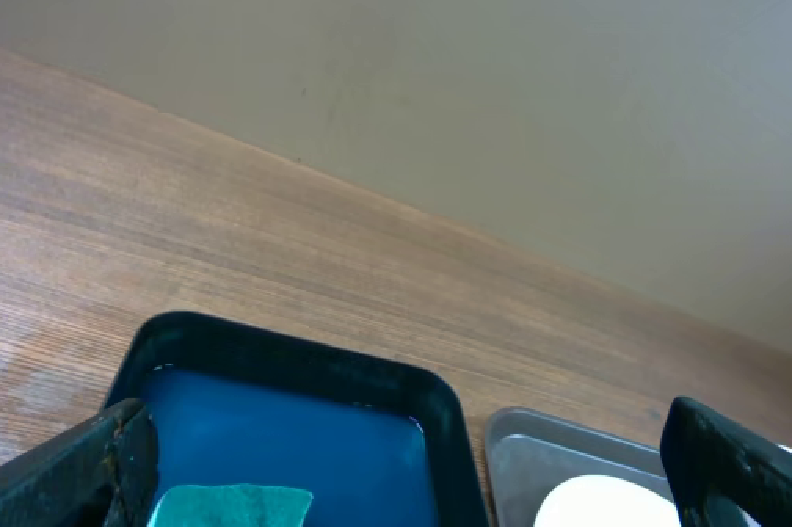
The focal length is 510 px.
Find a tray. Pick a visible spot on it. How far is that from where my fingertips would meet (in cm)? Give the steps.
Where the fingertips would meet: pixel (405, 426), depth ≈ 9.5 cm
Tray: pixel (281, 410), depth ≈ 29.9 cm
Ahead = object depth - fingertip depth = 29.9 - 9.5 = 20.4 cm
Right of the fingertips ≈ -7.5 cm
Down from the fingertips ≈ 6.3 cm
Distance = √(ahead² + right² + down²) = √(20.4² + (-7.5)² + 6.3²) = 22.6 cm
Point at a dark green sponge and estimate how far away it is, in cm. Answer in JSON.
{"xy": [272, 502], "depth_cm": 22.0}
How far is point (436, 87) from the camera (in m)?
0.563
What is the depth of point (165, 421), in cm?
26.4
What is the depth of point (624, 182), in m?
0.628
